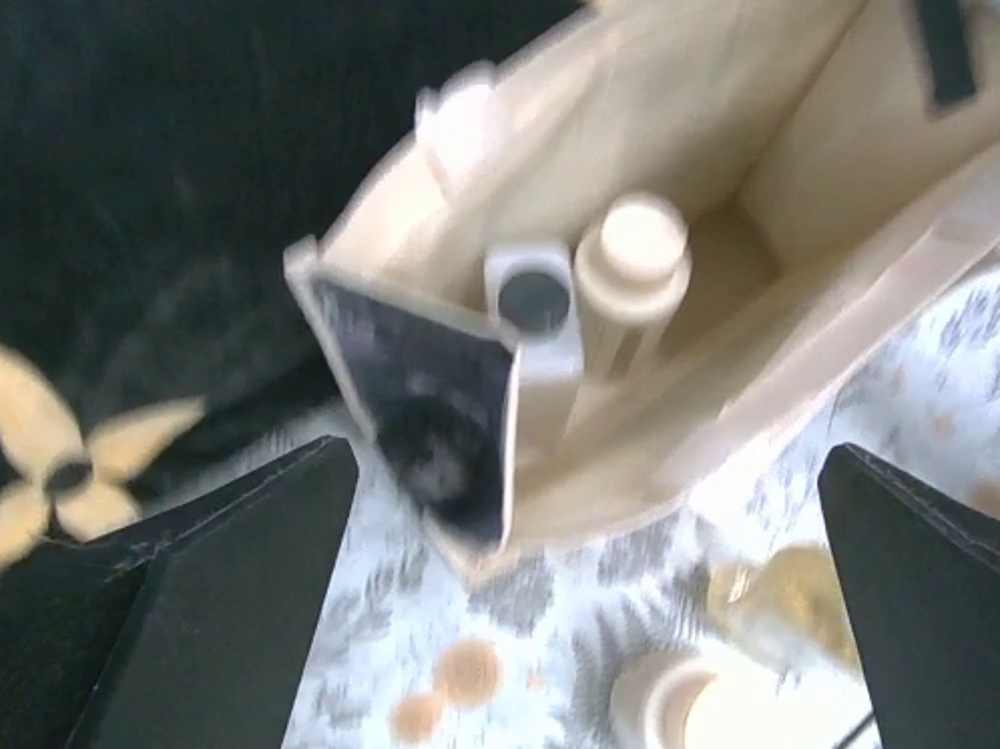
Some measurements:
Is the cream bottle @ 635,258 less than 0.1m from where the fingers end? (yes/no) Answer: no
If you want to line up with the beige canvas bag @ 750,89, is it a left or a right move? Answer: right
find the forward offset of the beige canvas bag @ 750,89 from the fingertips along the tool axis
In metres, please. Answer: 0.326m
